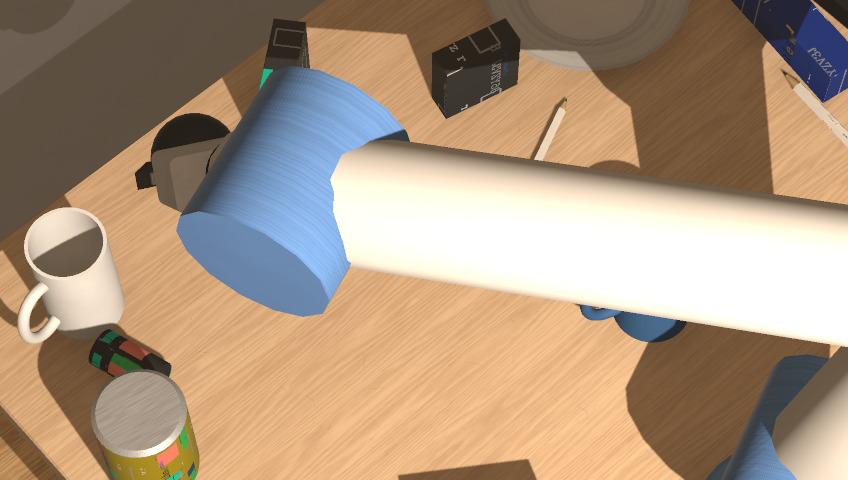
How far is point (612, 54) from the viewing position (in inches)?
73.47

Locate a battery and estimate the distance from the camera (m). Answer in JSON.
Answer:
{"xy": [123, 356], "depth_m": 1.705}

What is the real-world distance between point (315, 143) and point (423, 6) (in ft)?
2.11

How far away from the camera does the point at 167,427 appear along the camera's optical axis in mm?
1592

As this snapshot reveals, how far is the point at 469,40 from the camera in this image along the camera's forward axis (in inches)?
70.86

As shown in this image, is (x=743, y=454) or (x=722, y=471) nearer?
(x=743, y=454)

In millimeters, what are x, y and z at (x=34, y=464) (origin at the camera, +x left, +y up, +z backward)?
(450, -259, -2403)

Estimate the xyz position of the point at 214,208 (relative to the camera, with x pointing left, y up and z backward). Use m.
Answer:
(0.128, 0.019, -1.271)

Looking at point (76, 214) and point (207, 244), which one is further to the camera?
point (76, 214)

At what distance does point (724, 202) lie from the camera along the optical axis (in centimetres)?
123.8

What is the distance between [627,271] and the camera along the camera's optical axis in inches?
48.79

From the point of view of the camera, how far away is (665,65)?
1.88m

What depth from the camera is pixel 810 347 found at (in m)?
1.74

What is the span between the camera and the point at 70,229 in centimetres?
170.9

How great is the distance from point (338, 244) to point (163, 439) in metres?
0.37

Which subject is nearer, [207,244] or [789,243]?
[789,243]

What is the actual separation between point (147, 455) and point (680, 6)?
65.5cm

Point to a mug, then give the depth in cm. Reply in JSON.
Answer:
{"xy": [78, 295], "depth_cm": 167.7}

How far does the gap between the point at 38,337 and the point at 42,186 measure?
2.044 ft
